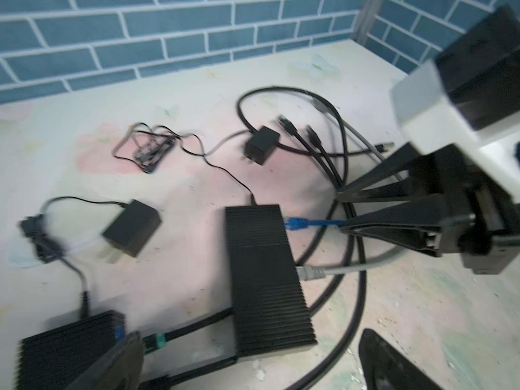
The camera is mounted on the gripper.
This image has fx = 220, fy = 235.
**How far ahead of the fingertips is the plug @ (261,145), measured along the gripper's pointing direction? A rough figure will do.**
0.26 m.

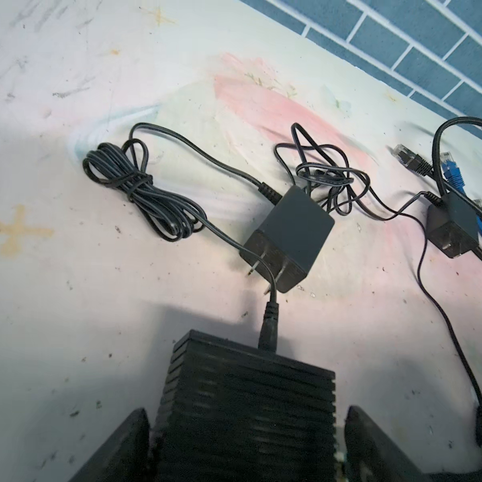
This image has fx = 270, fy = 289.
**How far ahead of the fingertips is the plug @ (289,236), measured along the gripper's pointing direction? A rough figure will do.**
0.07 m.

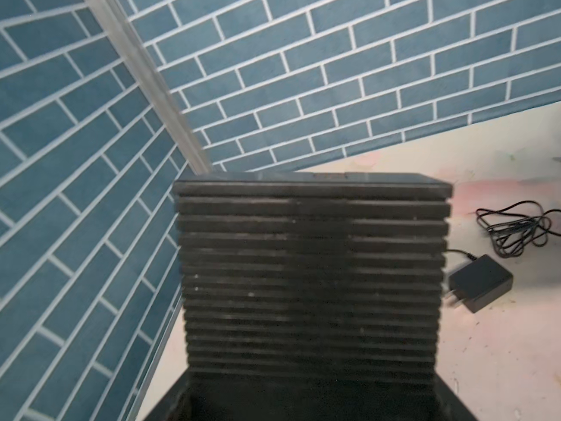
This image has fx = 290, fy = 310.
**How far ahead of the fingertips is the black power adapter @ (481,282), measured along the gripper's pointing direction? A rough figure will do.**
0.17 m.

